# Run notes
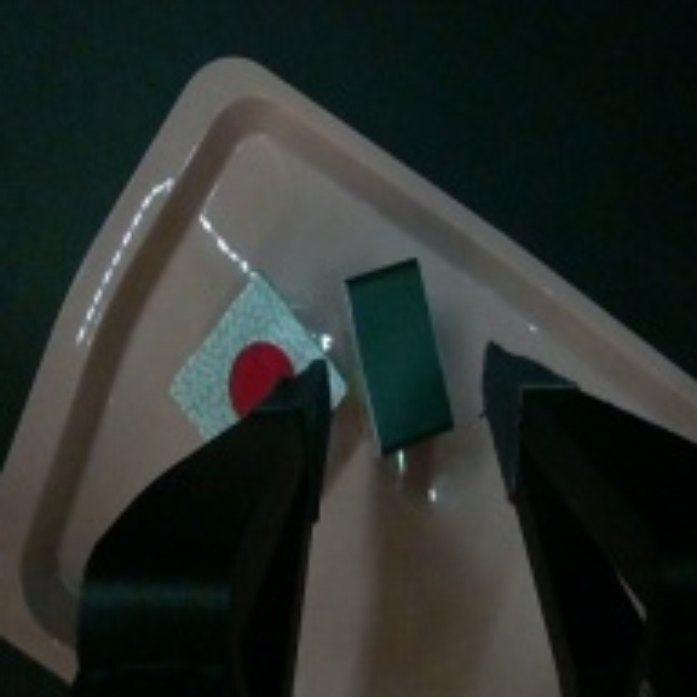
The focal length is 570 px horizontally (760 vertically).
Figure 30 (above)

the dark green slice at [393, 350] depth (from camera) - 151 millimetres.
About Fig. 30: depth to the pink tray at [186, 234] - 185 millimetres.
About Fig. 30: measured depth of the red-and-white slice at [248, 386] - 162 millimetres.
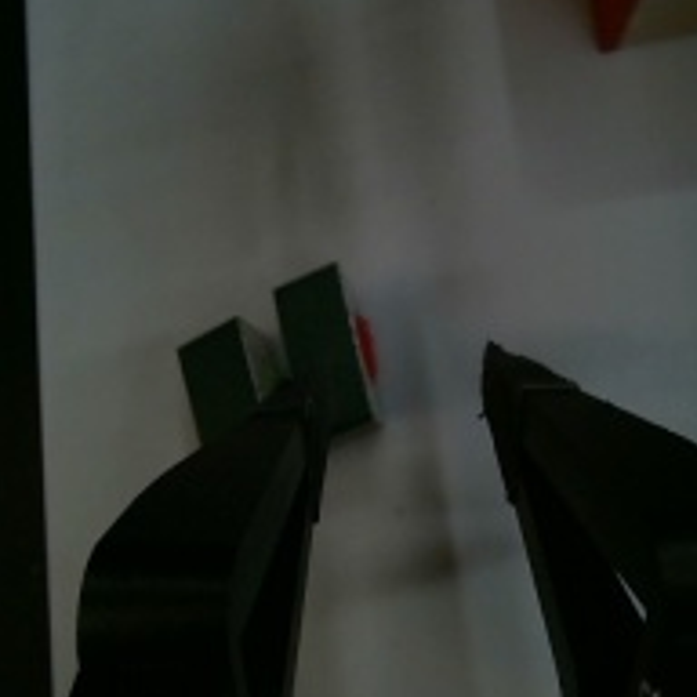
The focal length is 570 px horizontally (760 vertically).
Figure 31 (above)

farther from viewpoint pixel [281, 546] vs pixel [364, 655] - Pixel [364, 655].
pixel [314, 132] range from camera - 210 millimetres.
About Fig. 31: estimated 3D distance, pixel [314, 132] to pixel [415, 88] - 40 millimetres.
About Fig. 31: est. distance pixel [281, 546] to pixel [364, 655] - 90 millimetres.
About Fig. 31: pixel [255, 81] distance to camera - 215 millimetres.
